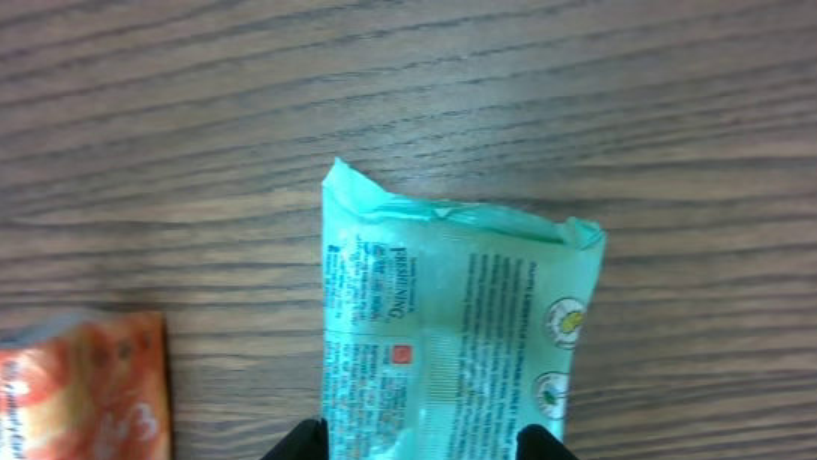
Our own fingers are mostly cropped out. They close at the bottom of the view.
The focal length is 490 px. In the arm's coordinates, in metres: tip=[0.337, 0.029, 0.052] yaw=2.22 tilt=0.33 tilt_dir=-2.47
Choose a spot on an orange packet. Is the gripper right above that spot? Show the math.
Orange packet: pixel (59, 388)
Where the gripper would land: (428, 390)
Offset right in the image ≈ -0.086 m
Offset up in the image ≈ 0.005 m
Image right, in the arm's axes = (cos(yaw), sin(yaw)) = (cos(2.22), sin(2.22)) = (-0.605, 0.797)
Image up, in the arm's axes = (-sin(yaw), cos(yaw)) = (-0.797, -0.605)
Move = offset right × image right + offset up × image up = -0.086 × (-0.605, 0.797) + 0.005 × (-0.797, -0.605) = (0.048, -0.072) m
Goal = tip + move = (0.337, 0.029) + (0.048, -0.072) = (0.385, -0.043) m
Distance to move = √(0.048² + (-0.072)²) = 0.087 m
Lined up (within 0.02 m)? 0.087 ≥ 0.02, so no
